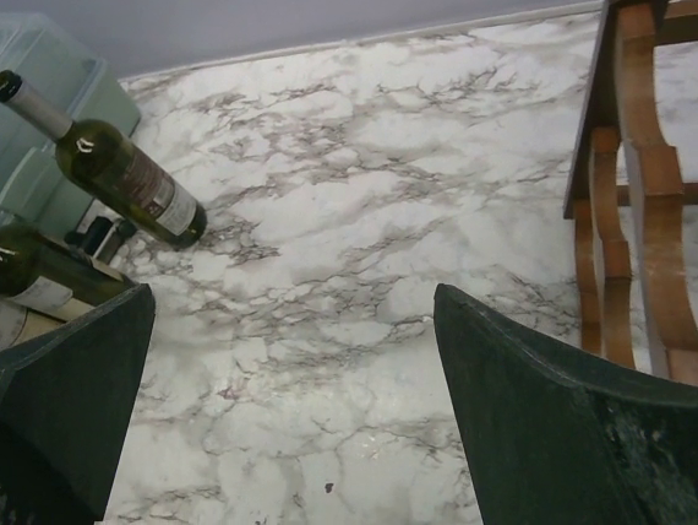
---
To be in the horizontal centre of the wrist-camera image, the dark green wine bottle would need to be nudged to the right.
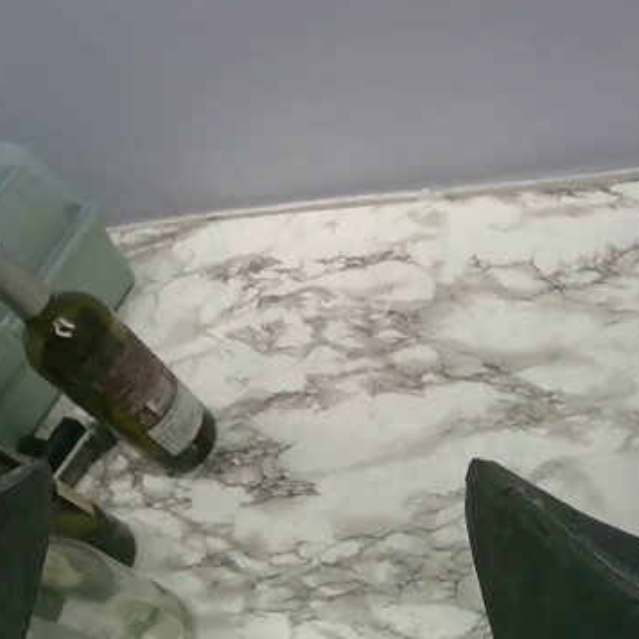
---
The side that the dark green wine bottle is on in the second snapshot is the left.
